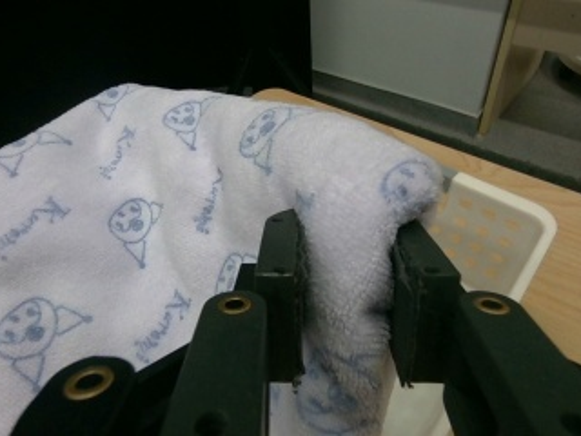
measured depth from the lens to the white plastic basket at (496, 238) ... 25.0 centimeters
